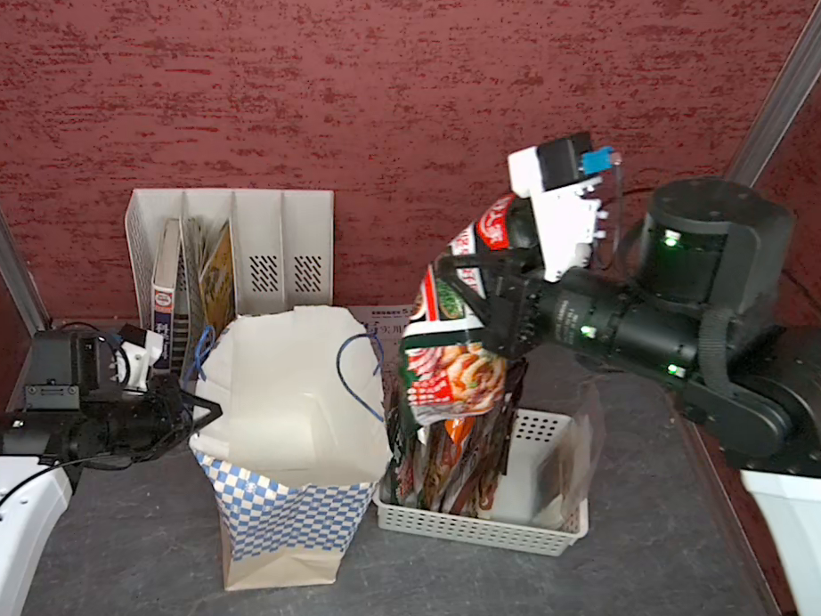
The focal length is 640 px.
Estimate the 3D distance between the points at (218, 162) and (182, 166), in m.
0.059
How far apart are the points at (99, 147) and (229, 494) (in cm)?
61.5
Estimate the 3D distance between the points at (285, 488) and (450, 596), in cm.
36.0
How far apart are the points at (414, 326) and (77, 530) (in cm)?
67.1
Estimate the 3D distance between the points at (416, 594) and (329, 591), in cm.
12.3
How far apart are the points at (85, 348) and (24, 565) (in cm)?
21.9
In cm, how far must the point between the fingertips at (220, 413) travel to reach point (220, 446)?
4.3
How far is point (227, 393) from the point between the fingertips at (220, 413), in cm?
4.5
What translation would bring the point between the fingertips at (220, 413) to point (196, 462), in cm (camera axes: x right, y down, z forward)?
-1.9, 5.2, -5.1
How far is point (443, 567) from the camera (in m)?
0.932
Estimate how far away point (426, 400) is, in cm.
59.3
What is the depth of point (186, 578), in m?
0.918
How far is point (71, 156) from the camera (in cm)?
100.4
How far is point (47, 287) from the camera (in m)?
1.202
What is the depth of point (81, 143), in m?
0.988
